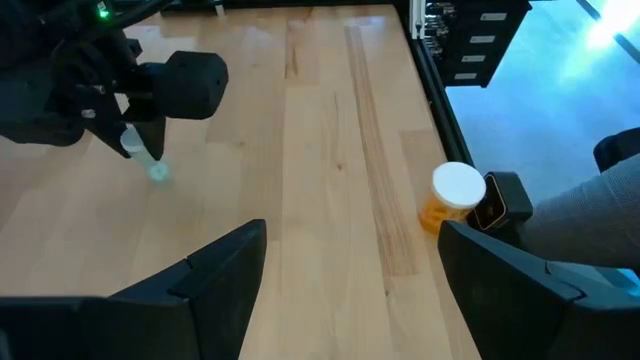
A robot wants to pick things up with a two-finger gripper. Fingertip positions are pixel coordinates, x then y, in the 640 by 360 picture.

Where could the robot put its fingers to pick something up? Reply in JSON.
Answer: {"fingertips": [[415, 183], [481, 220]]}

